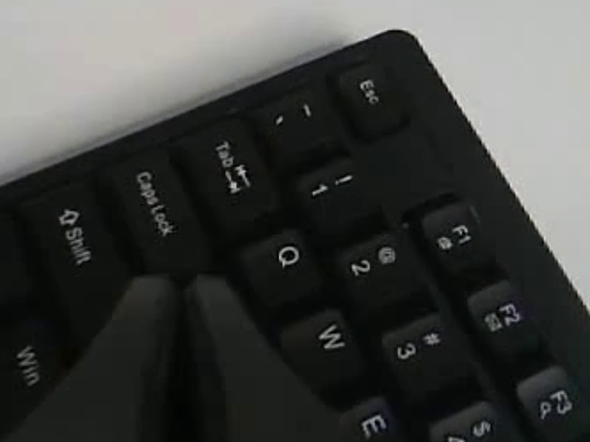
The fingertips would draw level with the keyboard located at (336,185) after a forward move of 3 inches.
